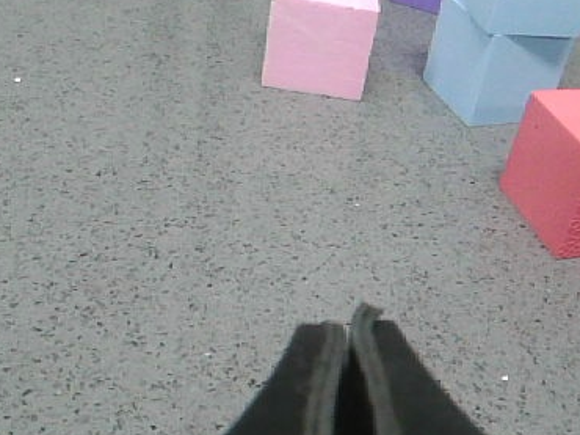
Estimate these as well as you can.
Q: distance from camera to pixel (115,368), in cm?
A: ~29.0 centimetres
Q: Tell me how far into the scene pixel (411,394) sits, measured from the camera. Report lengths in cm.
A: ~9.4 centimetres
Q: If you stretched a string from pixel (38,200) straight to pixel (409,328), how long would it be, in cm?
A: ~17.7 centimetres
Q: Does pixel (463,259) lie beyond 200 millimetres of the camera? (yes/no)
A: Yes
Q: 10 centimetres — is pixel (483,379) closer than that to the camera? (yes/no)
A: No
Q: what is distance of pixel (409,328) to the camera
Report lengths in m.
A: ~0.322 metres
